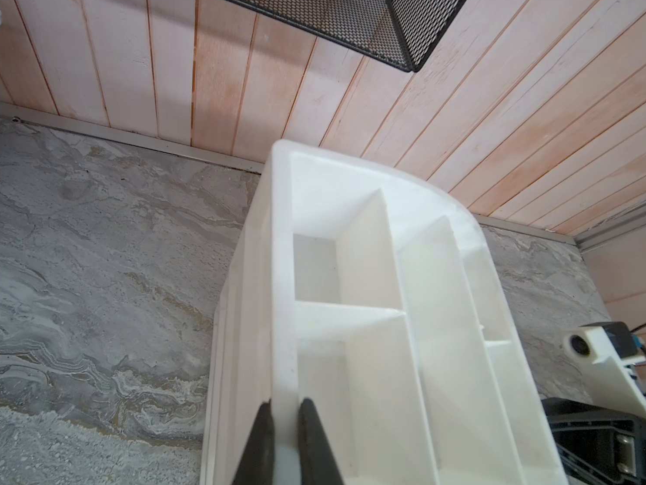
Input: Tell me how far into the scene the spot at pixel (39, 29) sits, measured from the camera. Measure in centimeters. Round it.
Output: Maybe 30 centimeters.
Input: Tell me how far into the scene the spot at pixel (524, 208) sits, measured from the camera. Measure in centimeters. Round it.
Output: Maybe 66 centimeters.
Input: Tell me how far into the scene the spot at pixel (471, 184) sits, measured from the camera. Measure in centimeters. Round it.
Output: Maybe 59 centimeters.
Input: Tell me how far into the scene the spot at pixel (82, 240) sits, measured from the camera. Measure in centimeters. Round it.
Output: Maybe 31 centimeters.
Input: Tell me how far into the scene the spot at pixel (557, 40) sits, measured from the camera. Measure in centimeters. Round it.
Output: Maybe 39 centimeters.
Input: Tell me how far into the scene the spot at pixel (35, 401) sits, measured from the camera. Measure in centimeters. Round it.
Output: Maybe 24 centimeters.
